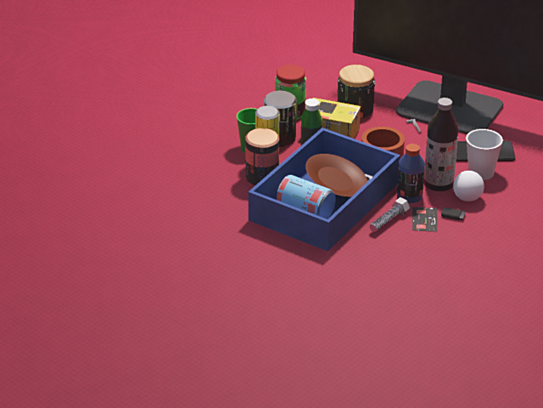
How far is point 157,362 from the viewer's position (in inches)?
131.48

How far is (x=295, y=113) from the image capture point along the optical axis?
392.9cm

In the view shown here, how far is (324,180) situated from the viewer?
3.768 meters

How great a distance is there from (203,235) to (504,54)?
2.717 feet

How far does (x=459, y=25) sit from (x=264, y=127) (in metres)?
0.520

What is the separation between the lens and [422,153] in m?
3.939

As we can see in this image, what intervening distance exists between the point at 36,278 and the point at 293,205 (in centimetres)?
56.6

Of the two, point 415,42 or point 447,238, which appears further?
point 415,42

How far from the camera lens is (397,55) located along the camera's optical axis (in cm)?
407.5

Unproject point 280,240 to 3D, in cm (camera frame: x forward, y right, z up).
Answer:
(366.5, 1.9, -7.6)

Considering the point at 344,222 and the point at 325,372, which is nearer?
the point at 325,372

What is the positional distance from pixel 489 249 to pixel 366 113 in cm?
55.8

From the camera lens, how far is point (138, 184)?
12.568 ft

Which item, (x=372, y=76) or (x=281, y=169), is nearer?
(x=281, y=169)

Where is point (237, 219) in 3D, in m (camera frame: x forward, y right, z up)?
(3.724, -0.072, -0.034)

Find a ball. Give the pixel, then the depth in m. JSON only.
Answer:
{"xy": [468, 186], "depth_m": 3.742}

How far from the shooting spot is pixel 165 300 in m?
3.496

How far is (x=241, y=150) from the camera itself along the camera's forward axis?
394.2 centimetres
